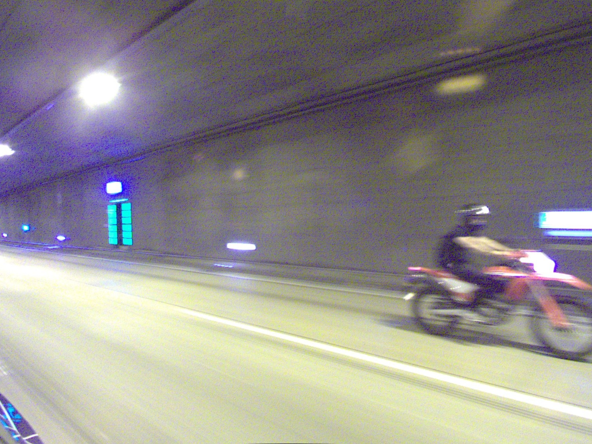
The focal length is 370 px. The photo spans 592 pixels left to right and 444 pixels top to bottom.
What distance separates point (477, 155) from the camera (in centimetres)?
810

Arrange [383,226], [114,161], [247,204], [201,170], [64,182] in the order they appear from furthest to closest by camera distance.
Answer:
1. [64,182]
2. [114,161]
3. [201,170]
4. [247,204]
5. [383,226]

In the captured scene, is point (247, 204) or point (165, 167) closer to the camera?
point (247, 204)

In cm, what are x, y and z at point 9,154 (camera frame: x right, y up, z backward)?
(-1473, 335, -1885)

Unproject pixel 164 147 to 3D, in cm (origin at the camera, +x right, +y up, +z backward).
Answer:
(-584, 321, -1638)

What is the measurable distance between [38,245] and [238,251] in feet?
82.0

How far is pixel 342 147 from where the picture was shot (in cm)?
1035

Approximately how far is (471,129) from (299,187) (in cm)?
506

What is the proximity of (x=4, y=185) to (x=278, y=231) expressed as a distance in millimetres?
32531

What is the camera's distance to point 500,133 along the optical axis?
7.80 m

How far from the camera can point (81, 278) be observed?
1095 centimetres

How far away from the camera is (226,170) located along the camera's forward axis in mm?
13703

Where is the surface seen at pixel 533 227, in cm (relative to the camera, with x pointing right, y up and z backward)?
(478, -11, -747)

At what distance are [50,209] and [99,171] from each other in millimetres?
10126

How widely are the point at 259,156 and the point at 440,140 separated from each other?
6.07 metres

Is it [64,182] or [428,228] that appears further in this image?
[64,182]

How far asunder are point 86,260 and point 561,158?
17.8m

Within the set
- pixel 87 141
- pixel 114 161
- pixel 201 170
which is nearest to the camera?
pixel 201 170

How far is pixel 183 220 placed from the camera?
15697mm

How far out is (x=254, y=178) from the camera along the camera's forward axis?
1277cm

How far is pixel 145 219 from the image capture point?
702 inches

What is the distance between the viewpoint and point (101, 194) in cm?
2135
